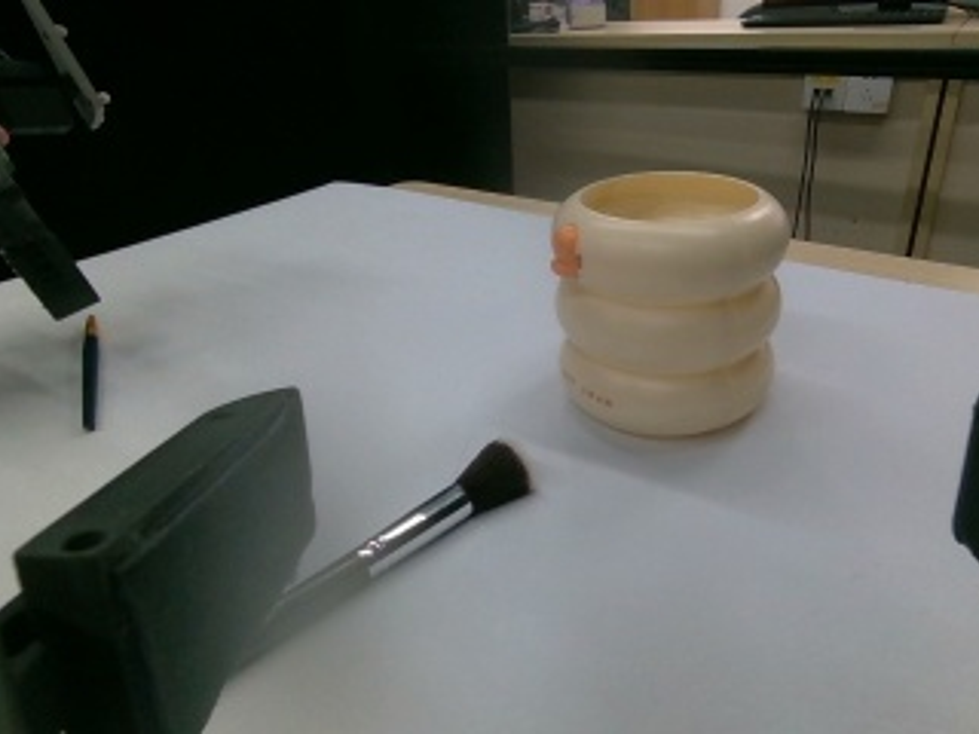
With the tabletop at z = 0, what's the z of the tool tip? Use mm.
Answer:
116mm
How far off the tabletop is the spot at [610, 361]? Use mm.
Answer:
38mm
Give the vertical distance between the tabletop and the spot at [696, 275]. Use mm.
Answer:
80mm
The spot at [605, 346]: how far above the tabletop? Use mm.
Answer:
46mm
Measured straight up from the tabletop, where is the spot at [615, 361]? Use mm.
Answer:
39mm
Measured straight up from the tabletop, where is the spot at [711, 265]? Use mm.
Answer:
83mm
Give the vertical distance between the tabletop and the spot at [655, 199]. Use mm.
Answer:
86mm
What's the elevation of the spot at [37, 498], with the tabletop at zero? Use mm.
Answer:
0mm
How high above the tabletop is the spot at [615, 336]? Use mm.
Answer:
52mm
